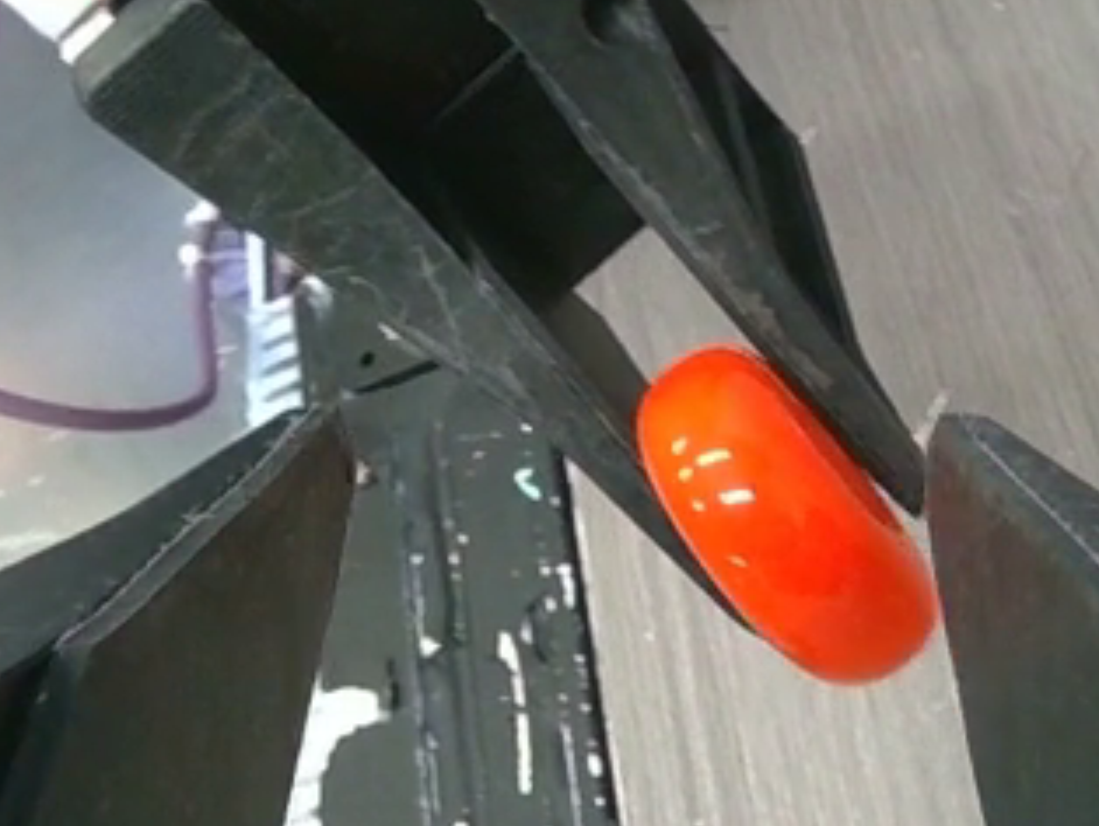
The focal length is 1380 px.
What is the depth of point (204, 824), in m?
0.107
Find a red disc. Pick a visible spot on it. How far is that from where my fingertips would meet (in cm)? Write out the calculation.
Where the fingertips would meet: pixel (633, 440), depth ≈ 14.9 cm
Red disc: pixel (768, 502), depth ≈ 16.3 cm
Forward = object depth − fingertip depth = 16.3 − 14.9 = 1.4 cm
Right of the fingertips ≈ 1.6 cm
Down from the fingertips ≈ 0.9 cm
Straight-line distance = √(forward² + right² + down²) = √(1.4² + 1.6² + 0.9²) = 2.3 cm
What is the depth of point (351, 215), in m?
0.188
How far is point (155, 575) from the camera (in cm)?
9.7
